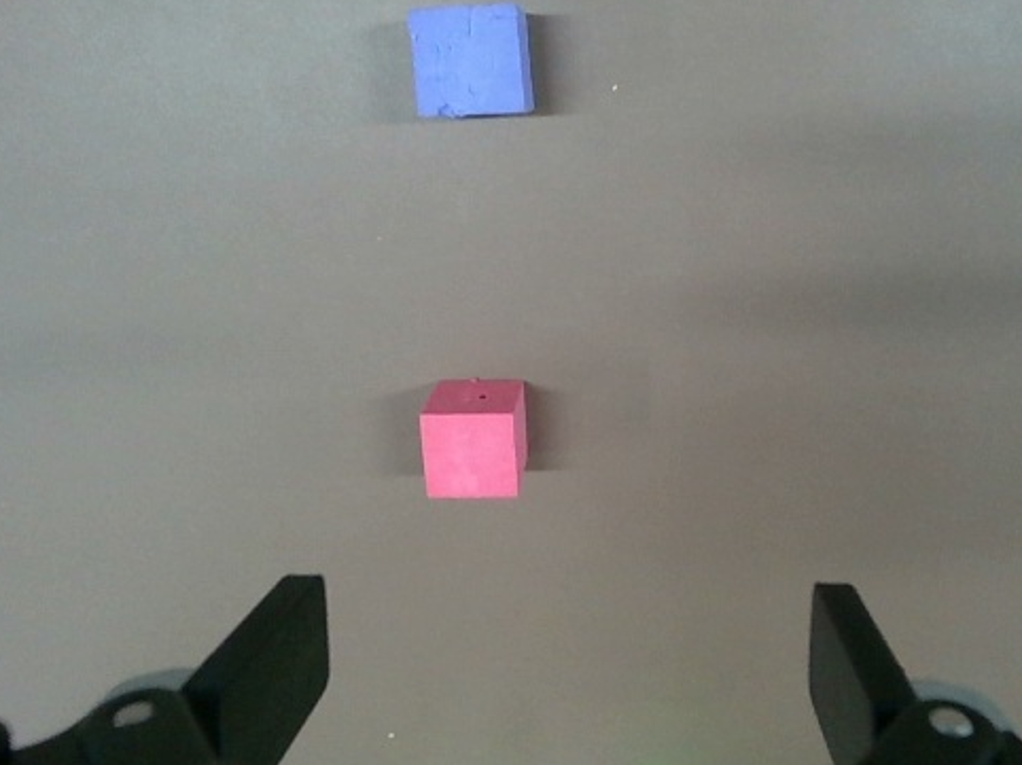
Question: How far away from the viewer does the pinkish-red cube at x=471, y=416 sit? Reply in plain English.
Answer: The pinkish-red cube at x=471, y=416 sits 52 centimeters from the camera.

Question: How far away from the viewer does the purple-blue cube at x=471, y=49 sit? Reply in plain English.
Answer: The purple-blue cube at x=471, y=49 sits 46 centimeters from the camera.

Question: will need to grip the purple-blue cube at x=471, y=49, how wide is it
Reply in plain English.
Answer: Edge to edge, the purple-blue cube at x=471, y=49 spans 6 centimeters.

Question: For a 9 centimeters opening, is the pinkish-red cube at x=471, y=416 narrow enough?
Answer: yes

